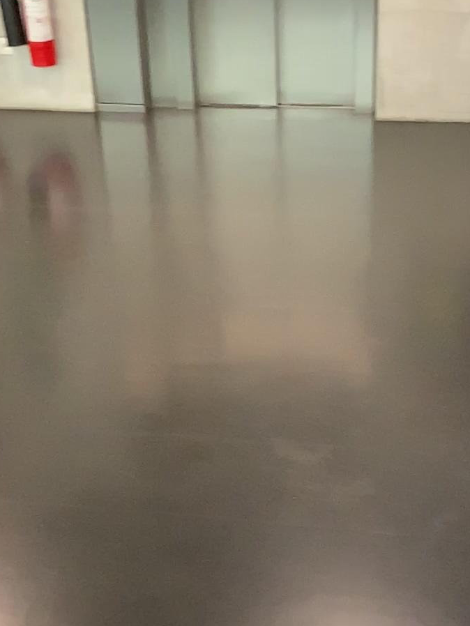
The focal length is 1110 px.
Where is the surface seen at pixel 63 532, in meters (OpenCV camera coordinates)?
(-0.40, 0.52, 2.64)

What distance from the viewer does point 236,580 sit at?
2.45 meters

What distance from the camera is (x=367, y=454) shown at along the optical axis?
2888 mm

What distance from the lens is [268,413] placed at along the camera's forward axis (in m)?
3.11

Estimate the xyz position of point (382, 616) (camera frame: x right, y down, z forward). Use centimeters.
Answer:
(31, 64, 230)

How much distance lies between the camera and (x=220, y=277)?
402cm

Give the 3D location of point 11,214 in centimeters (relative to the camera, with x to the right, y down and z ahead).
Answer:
(-93, -41, 473)

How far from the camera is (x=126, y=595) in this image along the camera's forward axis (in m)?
2.41

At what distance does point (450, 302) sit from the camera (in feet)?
12.2

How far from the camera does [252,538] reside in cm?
259

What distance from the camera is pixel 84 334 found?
3636 mm

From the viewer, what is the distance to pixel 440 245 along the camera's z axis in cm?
422
